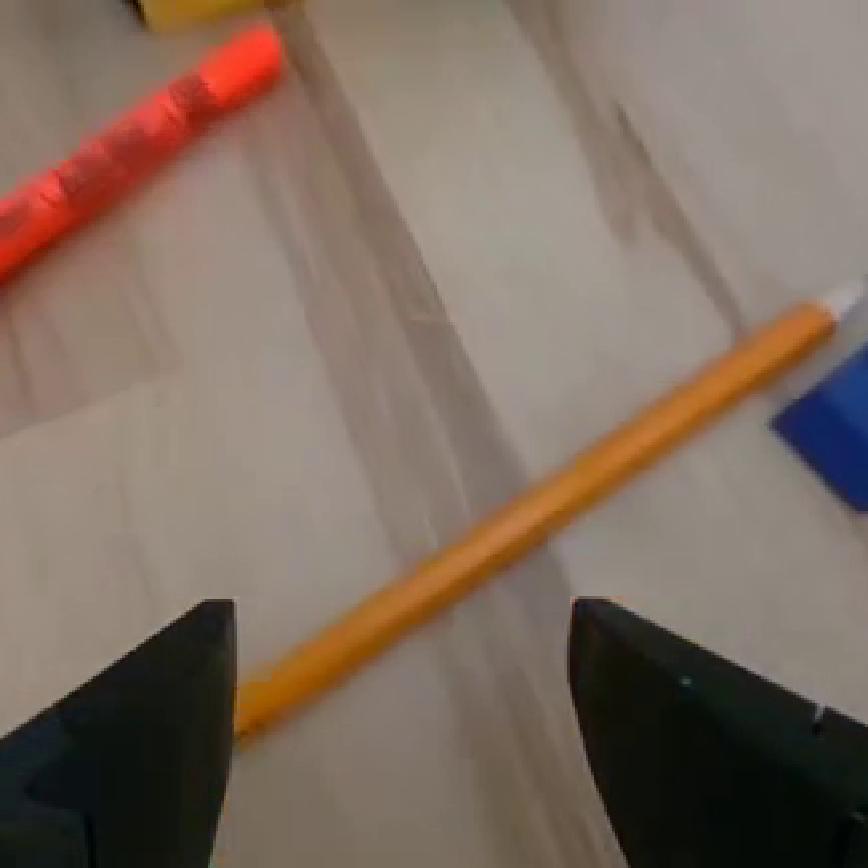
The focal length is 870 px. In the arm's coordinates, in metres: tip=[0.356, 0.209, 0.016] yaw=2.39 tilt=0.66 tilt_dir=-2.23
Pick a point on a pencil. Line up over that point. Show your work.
Pencil: at (552, 512)
Spot straight below the gripper: (395, 648)
Offset right in the picture ≈ 0.024 m
Offset up in the picture ≈ 0.021 m
Picture right, in the arm's axes = (cos(yaw), sin(yaw)) = (cos(2.39), sin(2.39)) = (-0.731, 0.683)
Picture up, in the arm's axes = (-sin(yaw), cos(yaw)) = (-0.683, -0.731)
Move = offset right × picture right + offset up × picture up = 0.024 × (-0.731, 0.683) + 0.021 × (-0.683, -0.731) = (-0.032, 0.001) m
Goal = tip + move = (0.356, 0.209) + (-0.032, 0.001) = (0.324, 0.210) m
Length of the move = √((-0.032)² + 0.001²) = 0.032 m
Lined up to begin with (within 0.02 m)? 0.032 ≥ 0.02, so no
